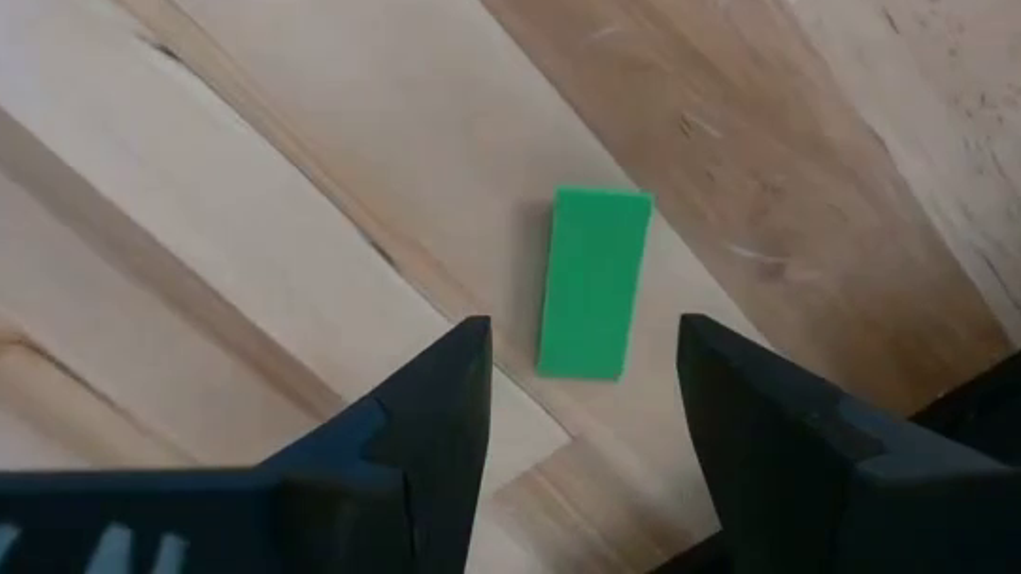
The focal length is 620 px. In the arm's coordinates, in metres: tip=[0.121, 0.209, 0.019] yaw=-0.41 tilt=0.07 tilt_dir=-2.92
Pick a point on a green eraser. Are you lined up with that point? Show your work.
Green eraser: pixel (601, 216)
Going straight down, the gripper lands at: (591, 273)
Error right in the picture ~ 0.002 m
Error up in the picture ~ 0.014 m
Picture right, in the arm's axes = (cos(yaw), sin(yaw)) = (cos(-0.41), sin(-0.41)) = (0.917, -0.399)
Picture up, in the arm's axes = (-sin(yaw), cos(yaw)) = (0.399, 0.917)
Move = error right * picture right + error up * picture up = 0.002 * (0.917, -0.399) + 0.014 * (0.399, 0.917) = (0.007, 0.012) m
New position = tip + move = (0.121, 0.209) + (0.007, 0.012) = (0.128, 0.221) m
Distance to move = sqrt(0.007**2 + 0.012**2) = 0.014 m
Lined up (within 0.02 m)? 0.014 < 0.02, so yes
